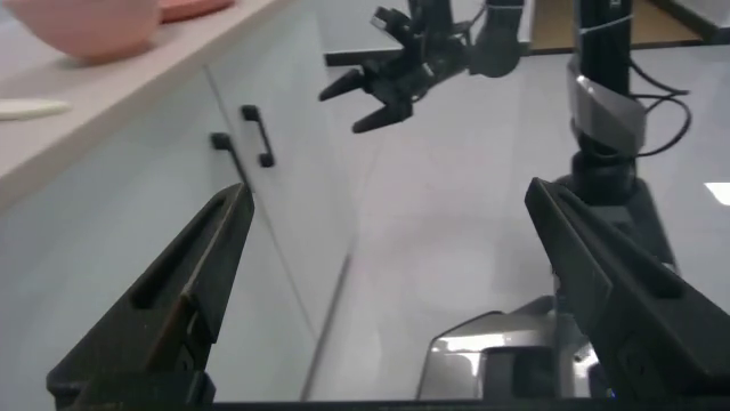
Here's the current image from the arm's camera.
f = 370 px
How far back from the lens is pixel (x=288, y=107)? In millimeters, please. Maybe 698 mm.
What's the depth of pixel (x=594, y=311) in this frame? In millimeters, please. Around 91 mm.
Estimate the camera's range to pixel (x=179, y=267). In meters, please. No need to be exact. 0.09 m or so.
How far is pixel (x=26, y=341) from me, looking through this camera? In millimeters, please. It's roughly 273 mm from the lens.
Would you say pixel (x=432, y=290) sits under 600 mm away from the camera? no
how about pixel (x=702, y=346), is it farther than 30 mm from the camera yes
